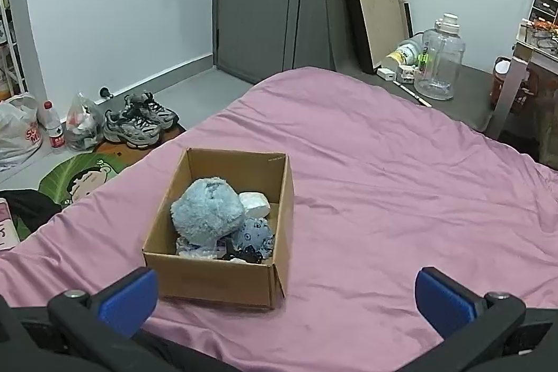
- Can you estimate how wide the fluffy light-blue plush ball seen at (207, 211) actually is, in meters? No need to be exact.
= 0.09
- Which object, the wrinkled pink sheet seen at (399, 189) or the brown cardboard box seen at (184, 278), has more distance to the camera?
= wrinkled pink sheet
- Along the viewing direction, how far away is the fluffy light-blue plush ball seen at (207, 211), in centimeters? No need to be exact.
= 47
